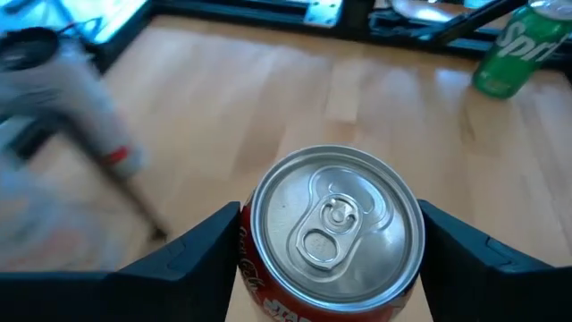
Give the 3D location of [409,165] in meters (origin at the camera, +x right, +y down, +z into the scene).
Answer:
(0.150, 0.002, 0.356)

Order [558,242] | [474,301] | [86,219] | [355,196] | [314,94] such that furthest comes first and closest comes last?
[314,94] → [558,242] → [86,219] → [355,196] → [474,301]

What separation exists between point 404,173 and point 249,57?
298 mm

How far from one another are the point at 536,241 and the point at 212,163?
0.370 meters

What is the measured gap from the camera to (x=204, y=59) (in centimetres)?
46.3

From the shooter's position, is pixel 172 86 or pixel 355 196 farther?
pixel 172 86

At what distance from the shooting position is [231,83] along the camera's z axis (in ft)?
1.416

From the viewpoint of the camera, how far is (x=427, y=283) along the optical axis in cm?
8.4

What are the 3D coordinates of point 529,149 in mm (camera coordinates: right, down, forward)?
(316, -19, 375)

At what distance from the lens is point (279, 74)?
1.464 feet

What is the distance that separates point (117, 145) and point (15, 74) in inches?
4.07

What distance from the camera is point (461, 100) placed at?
424 mm

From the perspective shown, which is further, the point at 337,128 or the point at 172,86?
the point at 172,86

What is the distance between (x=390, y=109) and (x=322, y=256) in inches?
14.48

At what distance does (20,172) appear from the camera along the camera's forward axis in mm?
153

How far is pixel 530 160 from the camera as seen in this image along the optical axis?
366 mm

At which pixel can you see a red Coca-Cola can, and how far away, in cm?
(332, 234), 8.5 cm

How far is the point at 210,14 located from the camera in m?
0.518
